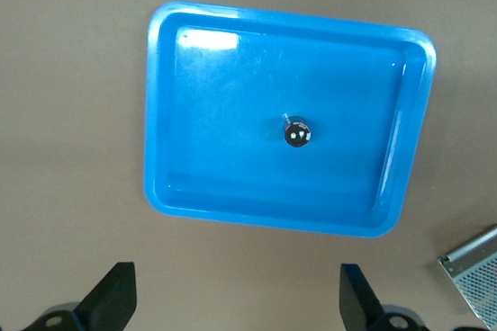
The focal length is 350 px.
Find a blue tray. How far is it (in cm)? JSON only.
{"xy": [266, 210], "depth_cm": 46.8}
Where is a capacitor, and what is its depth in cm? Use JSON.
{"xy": [296, 131], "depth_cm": 40.7}
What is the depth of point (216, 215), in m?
0.459
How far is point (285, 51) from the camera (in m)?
0.430
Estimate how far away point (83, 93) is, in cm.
44.6
